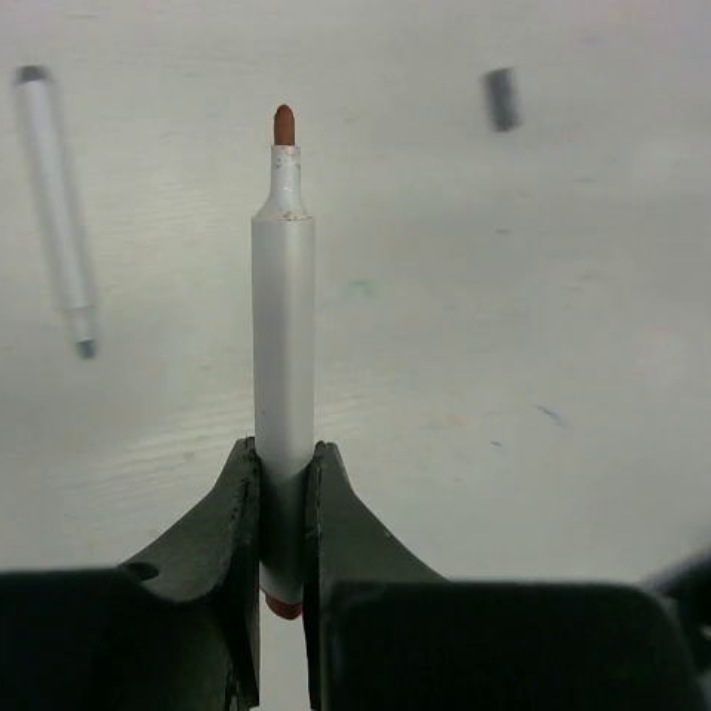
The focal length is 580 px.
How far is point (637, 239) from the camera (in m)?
0.37
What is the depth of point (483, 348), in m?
0.33
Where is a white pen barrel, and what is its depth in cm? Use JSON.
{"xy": [282, 326], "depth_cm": 11.1}
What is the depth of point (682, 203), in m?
0.39
